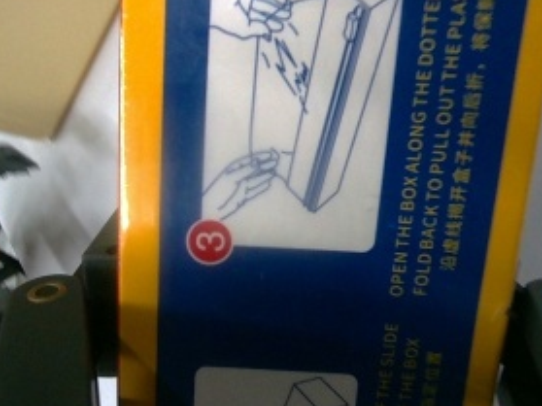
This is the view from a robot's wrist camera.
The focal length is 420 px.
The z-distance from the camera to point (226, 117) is 64 mm.
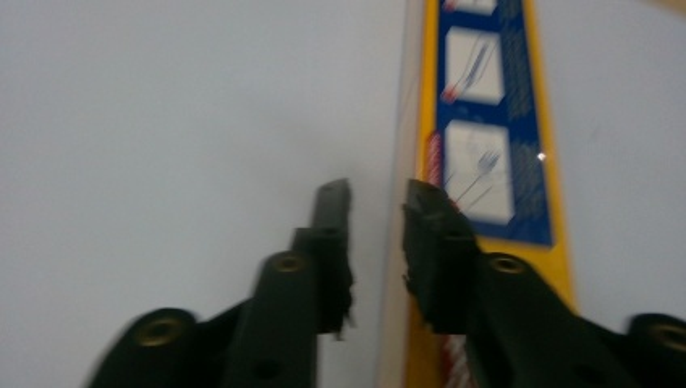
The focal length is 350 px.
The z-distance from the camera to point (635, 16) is 246 mm.
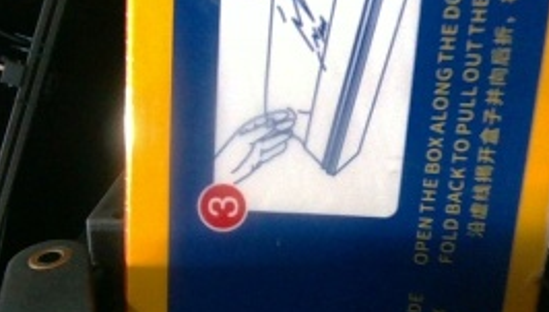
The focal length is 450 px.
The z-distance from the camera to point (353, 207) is 68 mm.
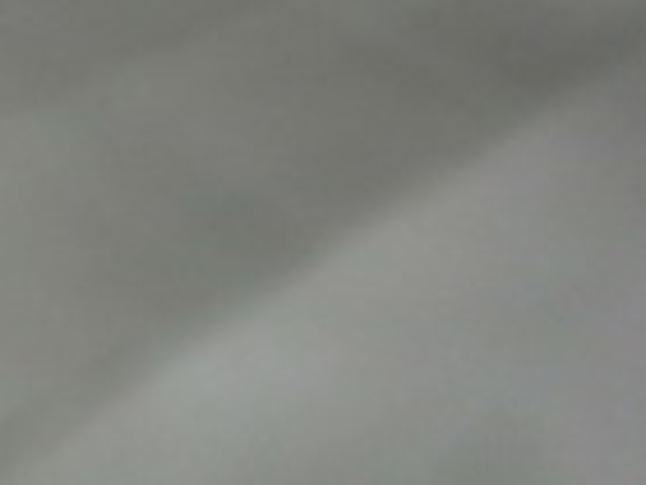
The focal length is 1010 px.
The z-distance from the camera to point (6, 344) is 181 mm.
